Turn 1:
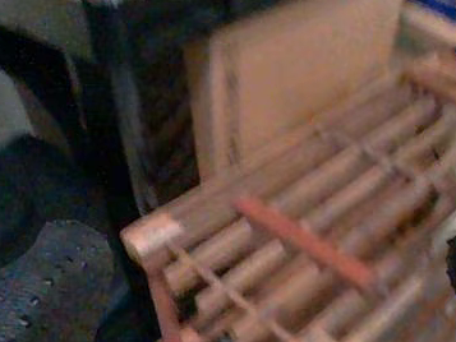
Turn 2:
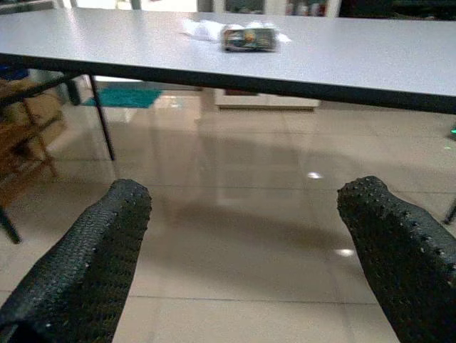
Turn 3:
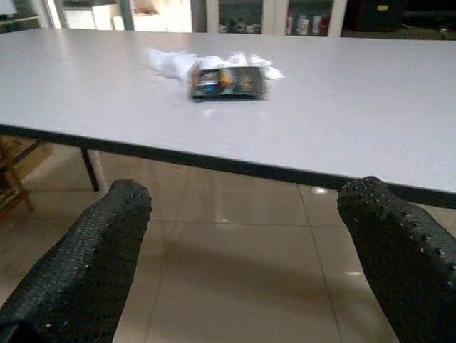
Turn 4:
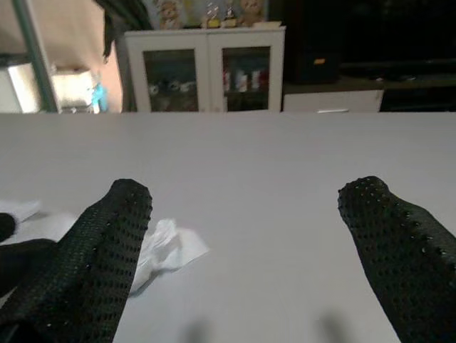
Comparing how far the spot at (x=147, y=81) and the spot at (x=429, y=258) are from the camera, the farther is the spot at (x=147, y=81).
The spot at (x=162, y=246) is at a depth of two hundred fourteen millimetres.
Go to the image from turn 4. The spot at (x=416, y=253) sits sixty-seven millimetres from the camera.
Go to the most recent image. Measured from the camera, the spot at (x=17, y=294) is fifty-four millimetres away.
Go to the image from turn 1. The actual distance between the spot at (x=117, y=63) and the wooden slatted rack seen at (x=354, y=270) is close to two hundred sixty-eight millimetres.
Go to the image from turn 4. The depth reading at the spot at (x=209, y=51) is one thousand one hundred forty-two millimetres.
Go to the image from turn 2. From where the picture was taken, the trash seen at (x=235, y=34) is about four hundred seventy-seven millimetres away.
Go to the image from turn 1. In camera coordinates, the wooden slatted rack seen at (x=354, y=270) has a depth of four hundred twenty-six millimetres.
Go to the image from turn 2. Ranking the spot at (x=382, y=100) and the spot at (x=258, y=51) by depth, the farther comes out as the spot at (x=258, y=51).
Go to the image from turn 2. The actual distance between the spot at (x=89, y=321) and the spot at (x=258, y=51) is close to four hundred ninety millimetres.
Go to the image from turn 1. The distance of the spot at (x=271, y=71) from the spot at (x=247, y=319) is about three hundred eleven millimetres.
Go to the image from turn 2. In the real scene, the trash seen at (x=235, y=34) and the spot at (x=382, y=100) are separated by two hundred fifty-five millimetres, point to point.
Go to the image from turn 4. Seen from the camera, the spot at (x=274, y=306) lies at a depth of one hundred eighty-four millimetres.
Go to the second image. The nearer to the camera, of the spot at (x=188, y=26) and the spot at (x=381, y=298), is the spot at (x=381, y=298).
